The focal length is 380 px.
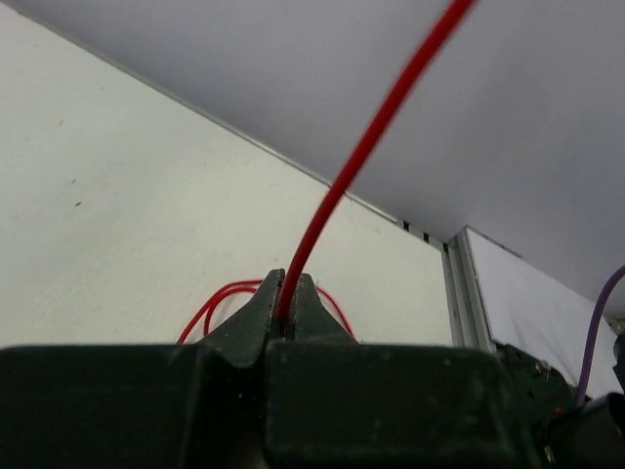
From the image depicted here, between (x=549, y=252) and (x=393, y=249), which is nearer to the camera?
(x=393, y=249)

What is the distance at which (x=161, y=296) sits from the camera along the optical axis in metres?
0.227

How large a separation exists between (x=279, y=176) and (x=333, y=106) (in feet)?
0.393

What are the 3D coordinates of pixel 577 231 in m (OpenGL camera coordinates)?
(0.346, 0.009, -0.481)

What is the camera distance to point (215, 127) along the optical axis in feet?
1.293

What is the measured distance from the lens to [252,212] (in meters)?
0.324

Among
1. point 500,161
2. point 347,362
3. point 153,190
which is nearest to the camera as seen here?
point 347,362

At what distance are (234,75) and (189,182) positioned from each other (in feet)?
0.618

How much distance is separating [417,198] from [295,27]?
24.5 centimetres

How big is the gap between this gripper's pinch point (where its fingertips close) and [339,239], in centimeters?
20.9

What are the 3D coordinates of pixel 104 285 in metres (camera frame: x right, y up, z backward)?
(-0.113, -0.027, -0.214)

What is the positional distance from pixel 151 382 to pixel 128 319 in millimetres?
194

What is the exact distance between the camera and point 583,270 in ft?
1.679

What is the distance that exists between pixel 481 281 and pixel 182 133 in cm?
34.8

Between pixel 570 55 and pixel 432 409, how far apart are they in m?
0.472

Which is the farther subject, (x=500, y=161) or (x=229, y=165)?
(x=500, y=161)

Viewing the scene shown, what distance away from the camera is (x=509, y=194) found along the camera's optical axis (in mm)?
470

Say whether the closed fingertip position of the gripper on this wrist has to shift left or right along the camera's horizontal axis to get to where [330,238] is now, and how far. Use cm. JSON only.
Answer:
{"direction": "right", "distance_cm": 2.8}

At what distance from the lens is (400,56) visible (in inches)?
15.87

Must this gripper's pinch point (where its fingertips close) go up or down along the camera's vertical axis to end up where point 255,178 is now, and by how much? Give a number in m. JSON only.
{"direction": "up", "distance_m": 0.073}

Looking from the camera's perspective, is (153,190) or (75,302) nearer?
(75,302)

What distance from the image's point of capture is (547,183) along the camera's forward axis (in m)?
0.454

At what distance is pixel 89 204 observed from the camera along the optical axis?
24.9cm

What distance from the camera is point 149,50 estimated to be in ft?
1.441

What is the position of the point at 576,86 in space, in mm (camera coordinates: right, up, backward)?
(281, 157, -392)

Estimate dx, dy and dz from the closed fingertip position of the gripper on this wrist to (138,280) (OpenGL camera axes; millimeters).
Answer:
(-94, -9, -77)

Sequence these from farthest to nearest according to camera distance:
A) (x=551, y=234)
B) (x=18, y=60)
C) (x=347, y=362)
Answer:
(x=551, y=234), (x=18, y=60), (x=347, y=362)
